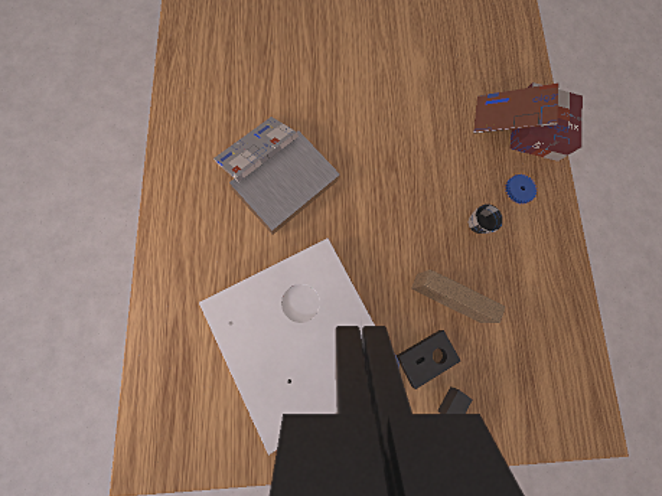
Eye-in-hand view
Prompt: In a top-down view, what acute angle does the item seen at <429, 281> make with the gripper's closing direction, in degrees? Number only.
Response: 26

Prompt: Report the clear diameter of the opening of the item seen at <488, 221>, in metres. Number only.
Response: 0.044

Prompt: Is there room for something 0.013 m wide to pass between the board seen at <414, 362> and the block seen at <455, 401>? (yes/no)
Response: Yes.

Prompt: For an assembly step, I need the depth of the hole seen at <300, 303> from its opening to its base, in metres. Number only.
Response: 0.007

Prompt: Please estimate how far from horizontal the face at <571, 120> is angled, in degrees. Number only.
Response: 0

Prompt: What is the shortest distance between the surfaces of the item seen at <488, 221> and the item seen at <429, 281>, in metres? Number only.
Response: 0.104

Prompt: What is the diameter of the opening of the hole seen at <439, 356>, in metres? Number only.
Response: 0.022

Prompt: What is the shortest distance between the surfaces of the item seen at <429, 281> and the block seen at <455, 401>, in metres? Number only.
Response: 0.107

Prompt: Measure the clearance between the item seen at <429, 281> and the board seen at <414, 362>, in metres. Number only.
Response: 0.038

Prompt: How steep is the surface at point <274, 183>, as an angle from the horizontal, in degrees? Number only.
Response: 0

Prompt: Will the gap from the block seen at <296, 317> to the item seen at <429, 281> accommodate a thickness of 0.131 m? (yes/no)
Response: No.

